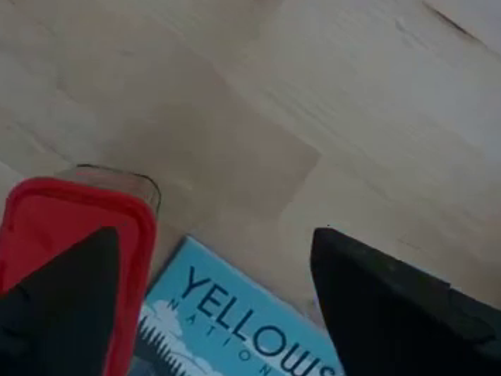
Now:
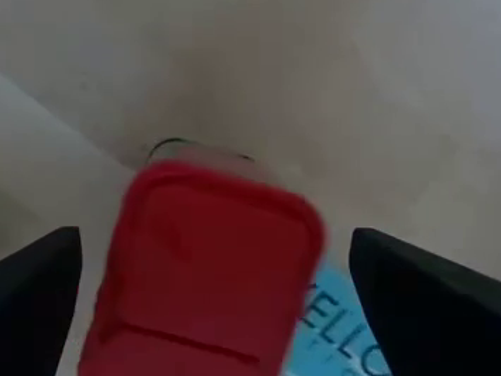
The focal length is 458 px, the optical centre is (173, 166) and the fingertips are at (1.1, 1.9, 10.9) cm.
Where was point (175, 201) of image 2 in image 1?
[39, 207]
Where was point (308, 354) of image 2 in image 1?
[207, 337]
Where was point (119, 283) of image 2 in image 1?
[3, 267]
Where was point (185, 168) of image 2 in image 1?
[46, 183]
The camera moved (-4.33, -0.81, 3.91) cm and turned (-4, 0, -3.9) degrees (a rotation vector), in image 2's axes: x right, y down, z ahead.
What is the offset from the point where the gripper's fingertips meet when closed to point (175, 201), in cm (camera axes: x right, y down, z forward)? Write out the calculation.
In image 1: (39, 207)
Lens distortion: small
With the camera's turn undone = (39, 207) rotated by (4, 0, 3.9) degrees = (38, 166)
Parallax in x = 38 - 175 = -137 px
Pixels from centre = 38 - 173 = -135 px
Depth = (focal length * move right - pixels from centre * move ahead) / parallax = (458 * (-4.33) - (-135) * 3.91) / (-137) = (-1983.14 - (-527.85)) / (-137) = -1455.29 / (-137) = 10.6 cm
Right of the camera = (x - centre x) * depth / focal length = (175 - 173) * 10.6 / 458 = 0.0 cm
Down from the camera = (y - centre y) * depth / focal length = (201 - 166) * 10.6 / 458 = 0.8 cm
Offset = (right, down, depth) - fingertips = (0.0, 0.8, 10.6) - (1.1, 1.9, 10.9) = (-1.1, -1.1, -0.3) cm
Between the fingers? maybe
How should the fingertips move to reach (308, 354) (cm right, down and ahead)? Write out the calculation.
In image 1: (207, 337)
Lens distortion: small
With the camera's turn undone = (207, 337) rotated by (4, 0, 3.9) degrees = (196, 303)
Parallax in x = 196 - 308 = -112 px
Pixels from centre = 196 - 173 = 23 px
Depth = (focal length * move right - pixels from centre * move ahead) / parallax = (458 * (-4.33) - 23 * 3.91) / (-112) = (-1983.14 - 89.93) / (-112) = -2073.07 / (-112) = 18.5 cm
Right of the camera = (x - centre x) * depth / focal length = (308 - 173) * 18.5 / 458 = 5.5 cm
Down from the camera = (y - centre y) * depth / focal length = (354 - 166) * 18.5 / 458 = 7.6 cm
Offset = (right, down, depth) - fingertips = (5.5, 7.6, 18.5) - (1.1, 1.9, 10.9) = (4.4, 5.7, 7.6) cm
Between the fingers? no
